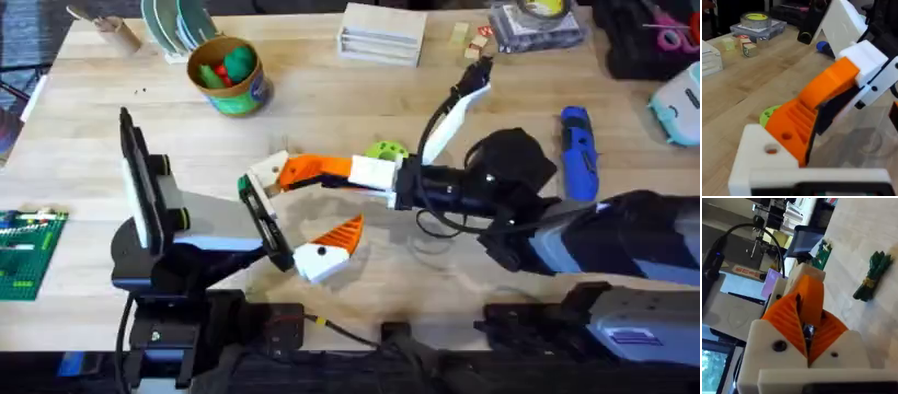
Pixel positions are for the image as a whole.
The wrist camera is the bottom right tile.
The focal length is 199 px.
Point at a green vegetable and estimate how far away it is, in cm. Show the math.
Pixel: (873, 277)
Edge pixels: (862, 300), (884, 253)
Apparent span = √((884 - 862)² + (300 - 253)²) = 52 px
Physical span ≈ 9.6 cm
Depth = focal length · physical span / apparent span = 199 · 9.6 / 52 = 36.7 cm
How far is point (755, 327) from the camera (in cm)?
15.5
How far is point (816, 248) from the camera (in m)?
1.074
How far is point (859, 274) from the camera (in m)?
0.455
